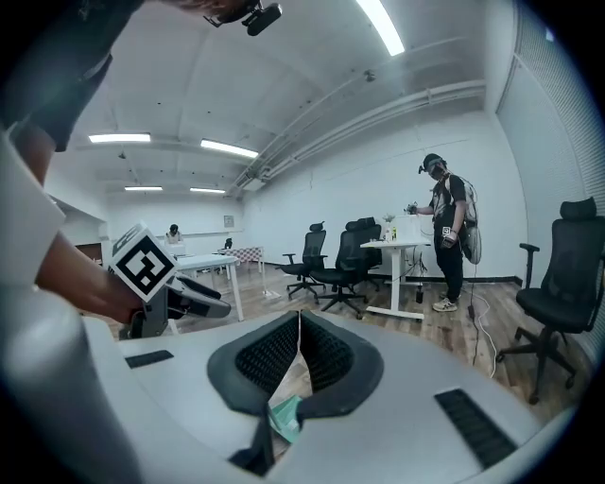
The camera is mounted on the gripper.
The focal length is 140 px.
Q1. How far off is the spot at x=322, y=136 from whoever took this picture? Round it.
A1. 8 ft

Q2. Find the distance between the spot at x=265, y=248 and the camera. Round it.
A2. 16 ft

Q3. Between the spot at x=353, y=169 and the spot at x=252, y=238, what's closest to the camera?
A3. the spot at x=353, y=169

